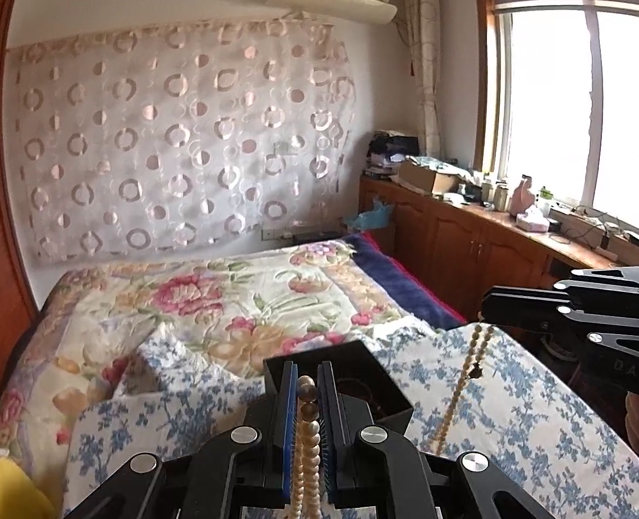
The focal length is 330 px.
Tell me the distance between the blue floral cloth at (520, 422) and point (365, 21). 2.54m
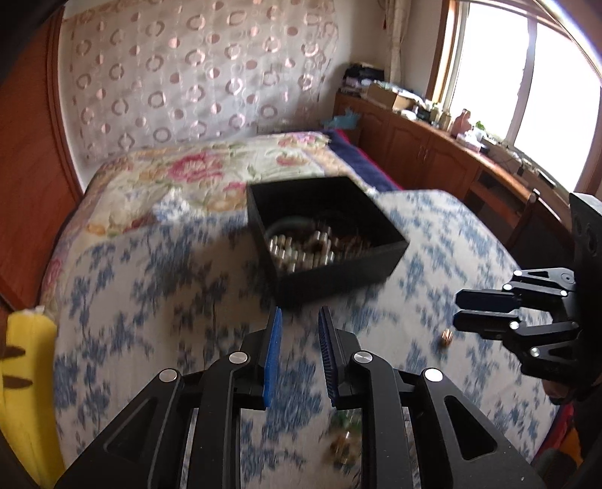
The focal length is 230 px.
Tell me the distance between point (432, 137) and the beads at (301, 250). 1.45m
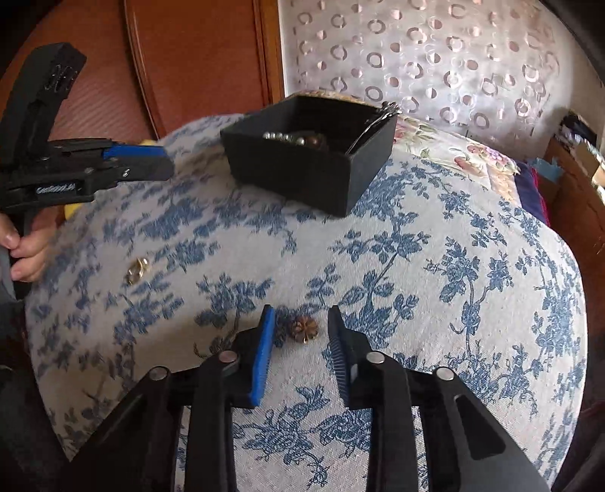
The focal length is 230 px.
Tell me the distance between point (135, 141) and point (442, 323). 1.04m
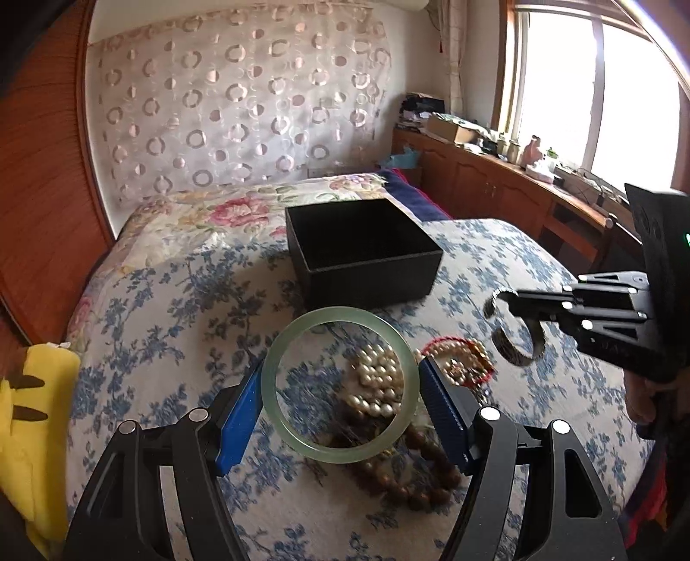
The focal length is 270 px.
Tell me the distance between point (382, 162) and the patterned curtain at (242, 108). 1.14m
